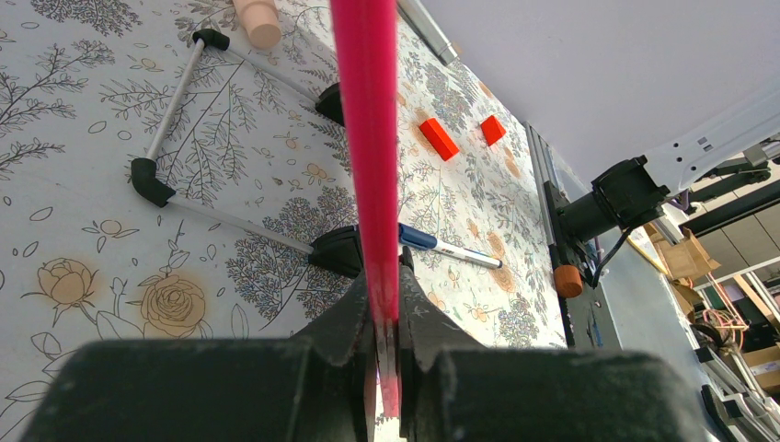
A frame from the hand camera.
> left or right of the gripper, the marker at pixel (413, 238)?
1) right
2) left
1
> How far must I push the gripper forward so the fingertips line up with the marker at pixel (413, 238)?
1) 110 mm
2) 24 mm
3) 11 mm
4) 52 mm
1
